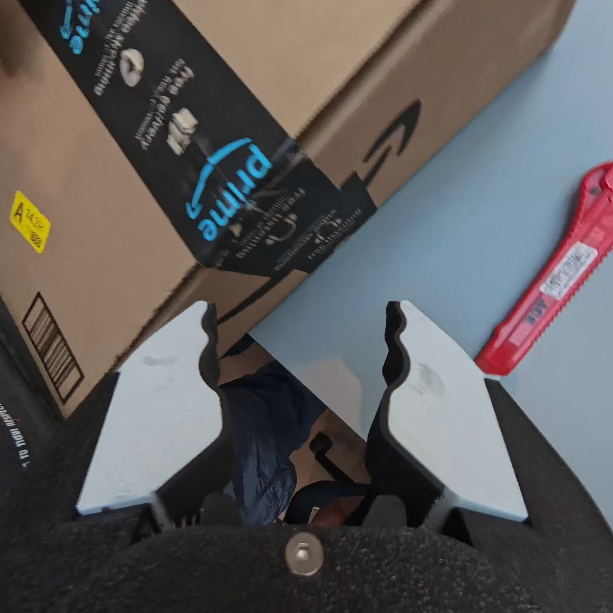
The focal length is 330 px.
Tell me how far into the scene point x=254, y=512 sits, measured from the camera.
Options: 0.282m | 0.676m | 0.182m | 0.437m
0.437m
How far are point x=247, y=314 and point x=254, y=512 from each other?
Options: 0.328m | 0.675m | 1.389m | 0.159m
0.328m
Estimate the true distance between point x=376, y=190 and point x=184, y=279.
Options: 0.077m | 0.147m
0.147m
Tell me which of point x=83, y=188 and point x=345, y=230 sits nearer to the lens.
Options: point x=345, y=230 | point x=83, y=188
point x=83, y=188
